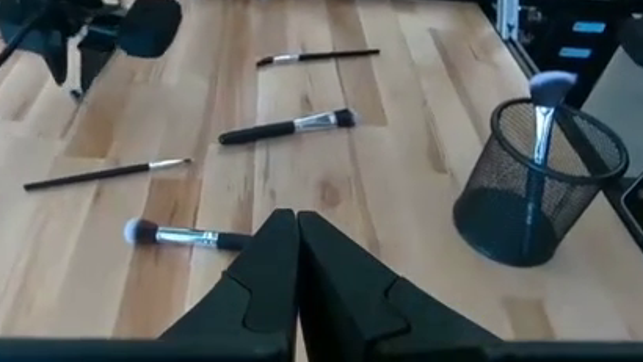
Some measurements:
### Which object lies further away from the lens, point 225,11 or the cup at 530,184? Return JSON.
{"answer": "point 225,11"}

